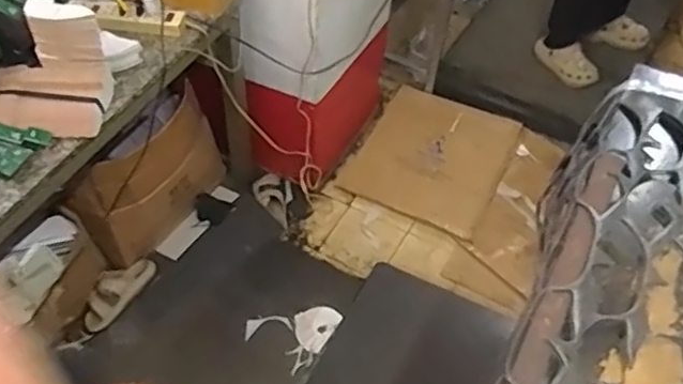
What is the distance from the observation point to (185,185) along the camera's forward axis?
1995 millimetres

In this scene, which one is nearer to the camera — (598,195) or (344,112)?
(598,195)

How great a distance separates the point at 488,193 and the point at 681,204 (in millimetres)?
1323

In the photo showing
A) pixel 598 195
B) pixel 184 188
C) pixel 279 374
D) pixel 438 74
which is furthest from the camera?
pixel 438 74

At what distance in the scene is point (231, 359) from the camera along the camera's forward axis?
70.56 inches

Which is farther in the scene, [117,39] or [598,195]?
[117,39]

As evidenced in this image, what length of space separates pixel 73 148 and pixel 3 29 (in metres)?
0.341

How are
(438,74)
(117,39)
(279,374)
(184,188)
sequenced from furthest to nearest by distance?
(438,74), (184,188), (279,374), (117,39)

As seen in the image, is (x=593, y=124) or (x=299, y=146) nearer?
(x=593, y=124)

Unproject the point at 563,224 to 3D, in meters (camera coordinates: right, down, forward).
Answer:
(0.269, 0.039, 0.821)

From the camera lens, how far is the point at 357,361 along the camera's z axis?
1766mm

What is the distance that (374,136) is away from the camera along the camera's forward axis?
7.769 ft

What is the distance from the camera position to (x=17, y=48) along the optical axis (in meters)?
1.410

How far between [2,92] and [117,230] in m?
0.574

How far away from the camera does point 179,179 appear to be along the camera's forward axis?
1929mm

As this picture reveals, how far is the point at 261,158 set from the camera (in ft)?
6.994

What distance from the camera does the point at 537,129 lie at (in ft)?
8.249

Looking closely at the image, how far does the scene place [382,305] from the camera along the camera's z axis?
1876 millimetres

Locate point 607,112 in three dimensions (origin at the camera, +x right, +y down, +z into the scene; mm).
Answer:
(398, -119, 1018)

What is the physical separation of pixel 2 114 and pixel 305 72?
781 millimetres

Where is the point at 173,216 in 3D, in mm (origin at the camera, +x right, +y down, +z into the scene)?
(-533, 78, 2045)

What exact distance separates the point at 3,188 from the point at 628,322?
1.100 m

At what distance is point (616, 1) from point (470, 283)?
1134 millimetres
